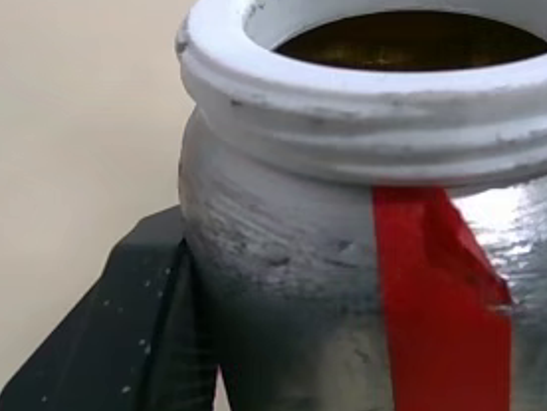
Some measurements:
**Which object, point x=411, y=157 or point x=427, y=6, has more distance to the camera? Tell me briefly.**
Between point x=411, y=157 and point x=427, y=6, the object deeper in the scene is point x=427, y=6.

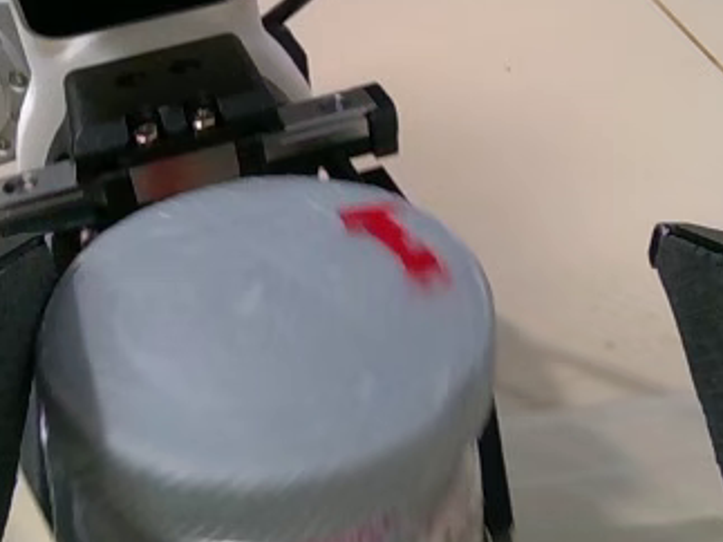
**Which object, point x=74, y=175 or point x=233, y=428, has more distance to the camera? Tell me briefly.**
Between point x=74, y=175 and point x=233, y=428, the object deeper in the scene is point x=74, y=175.

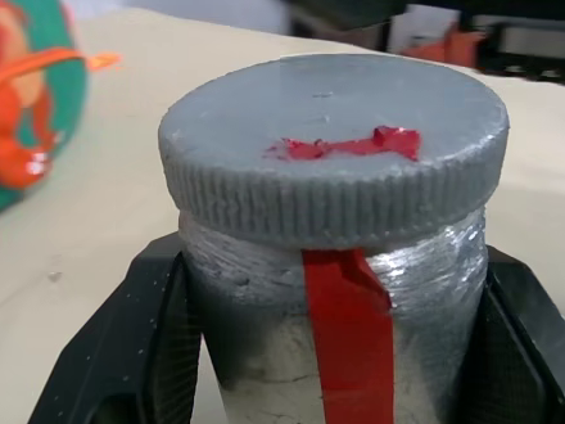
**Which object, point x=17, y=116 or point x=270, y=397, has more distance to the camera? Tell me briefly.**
Between point x=17, y=116 and point x=270, y=397, the object deeper in the scene is point x=17, y=116.

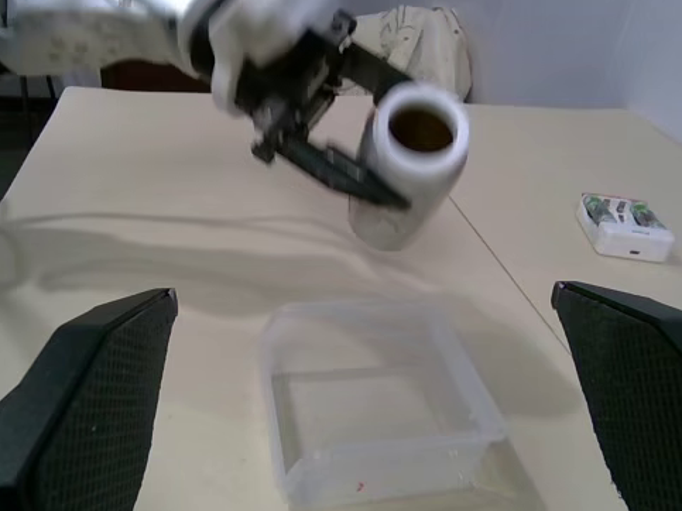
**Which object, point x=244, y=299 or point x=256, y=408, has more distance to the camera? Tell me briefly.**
Between point x=244, y=299 and point x=256, y=408, the object deeper in the scene is point x=244, y=299.

